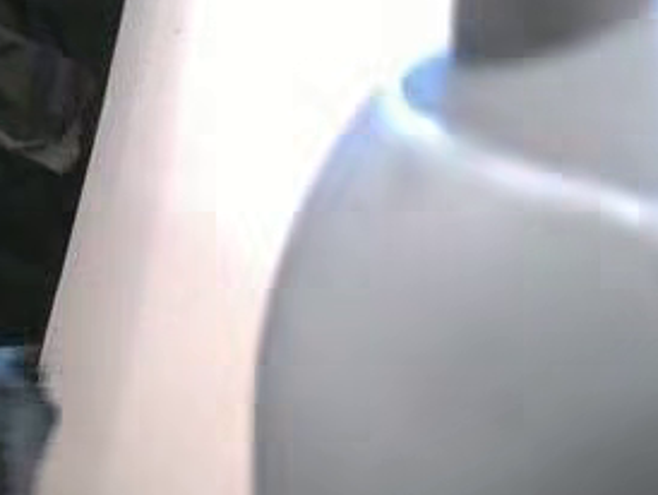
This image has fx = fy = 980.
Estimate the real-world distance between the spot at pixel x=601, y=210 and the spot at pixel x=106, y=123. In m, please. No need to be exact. 0.44m
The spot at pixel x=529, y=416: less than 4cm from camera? no
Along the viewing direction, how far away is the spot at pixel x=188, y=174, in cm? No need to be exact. 49cm
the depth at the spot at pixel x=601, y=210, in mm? 61mm
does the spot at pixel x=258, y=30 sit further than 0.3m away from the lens yes
